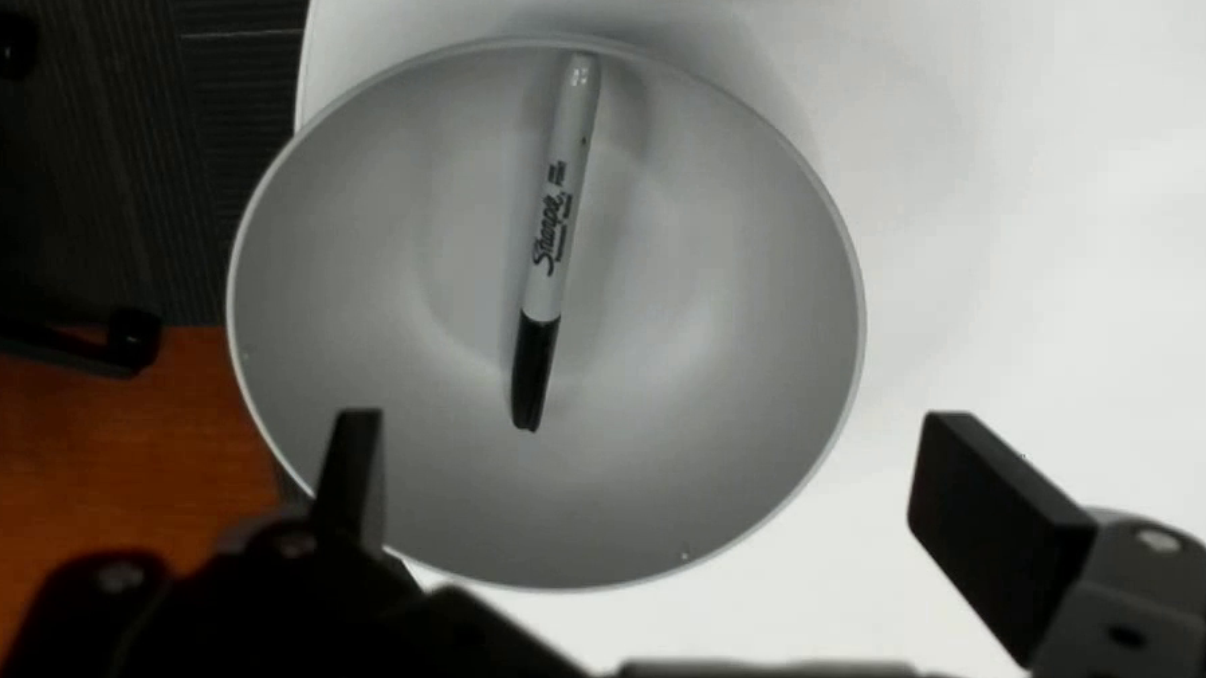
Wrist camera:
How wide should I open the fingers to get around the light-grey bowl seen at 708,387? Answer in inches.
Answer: 6.9
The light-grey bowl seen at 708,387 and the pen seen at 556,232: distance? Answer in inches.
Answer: 3.1
